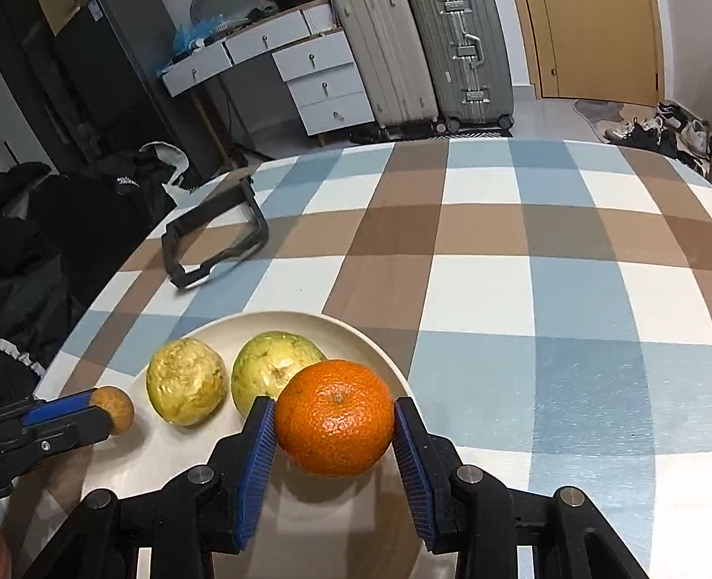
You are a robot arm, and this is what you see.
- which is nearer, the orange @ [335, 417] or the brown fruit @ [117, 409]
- The orange.
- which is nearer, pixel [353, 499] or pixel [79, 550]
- Pixel [79, 550].
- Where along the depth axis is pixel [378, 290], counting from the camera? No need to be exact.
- ~23 centimetres.
